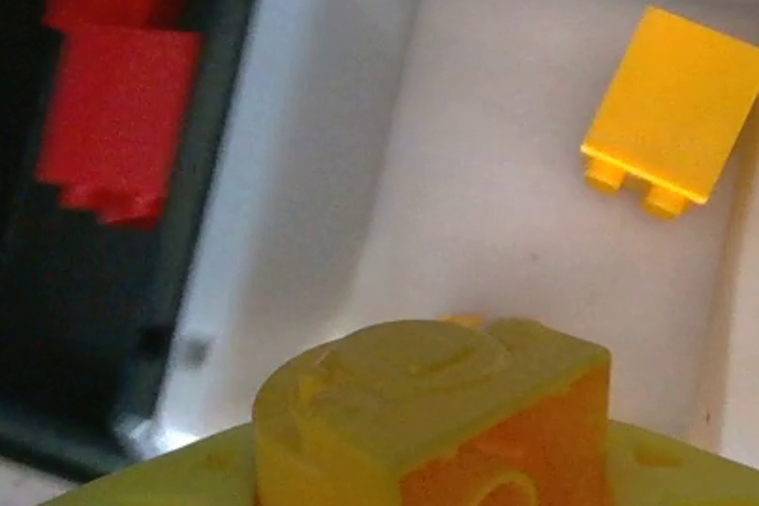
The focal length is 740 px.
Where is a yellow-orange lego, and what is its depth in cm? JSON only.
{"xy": [686, 87], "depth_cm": 17.3}
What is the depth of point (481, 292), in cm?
20.9
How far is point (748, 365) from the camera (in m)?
0.148
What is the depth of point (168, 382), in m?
0.144
